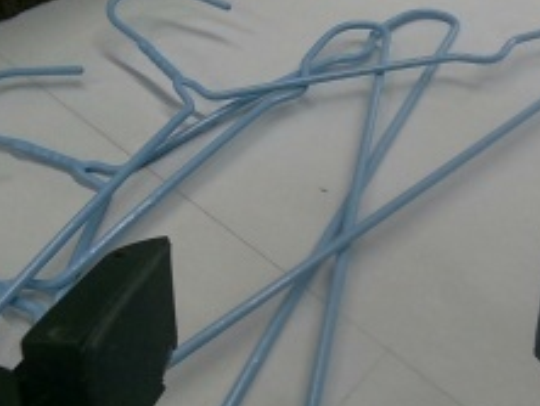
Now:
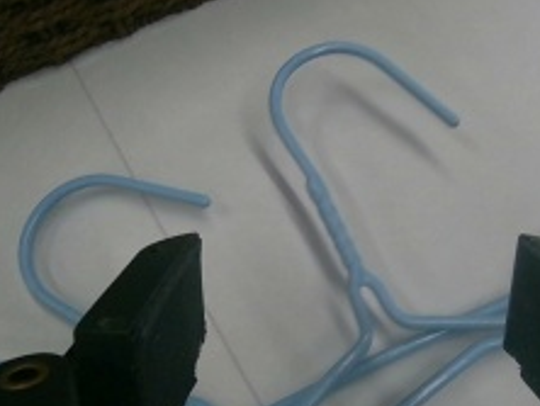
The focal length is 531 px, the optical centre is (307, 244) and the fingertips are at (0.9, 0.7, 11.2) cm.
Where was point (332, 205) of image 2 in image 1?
[156, 51]
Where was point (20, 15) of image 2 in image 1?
out of view
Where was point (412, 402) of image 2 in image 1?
[228, 133]
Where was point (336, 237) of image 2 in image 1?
[162, 65]
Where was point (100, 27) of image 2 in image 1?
out of view
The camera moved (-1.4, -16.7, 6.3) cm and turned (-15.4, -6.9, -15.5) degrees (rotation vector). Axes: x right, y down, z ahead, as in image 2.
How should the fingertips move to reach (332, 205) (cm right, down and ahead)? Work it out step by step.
Match in image 1: (156, 51)
Lens distortion: small
With the camera's turn undone = (156, 51) rotated by (15.4, 6.9, 15.5) degrees = (289, -156)
Parallax in y = -156 − 205 = -361 px
Pixels from centre = -156 − 244 = -400 px
Depth = (focal length × move down − pixels from centre × move ahead) / parallax = (531 × (-16.7) − (-400) × 6.3) / (-361) = (-8867.7 − (-2520)) / (-361) = -6347.7 / (-361) = 17.6 cm
Right of the camera = (x − centre x) × depth / focal length = (332 − 307) × 17.6 / 531 = 0.8 cm
Down from the camera = (y − centre y) × depth / focal length = (205 − 244) × 17.6 / 531 = -1.3 cm
From the fingertips = (right, down, depth) − fingertips = (0.8, -1.3, 17.6) − (0.9, 0.7, 11.2) = (-0.1, -2.0, 6.4) cm
Between the fingers? no
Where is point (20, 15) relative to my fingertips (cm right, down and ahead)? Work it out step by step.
Match in image 1: out of view, so can't triangulate
Depth ≈ 18.0 cm
Right of the camera ≈ -9.8 cm
Down from the camera ≈ -7.9 cm
From the fingertips = (right, down, depth) − fingertips = (-9.8, -7.9, 18.0) − (0.9, 0.7, 11.2) = (-10.7, -8.6, 6.8) cm
Between the fingers? no
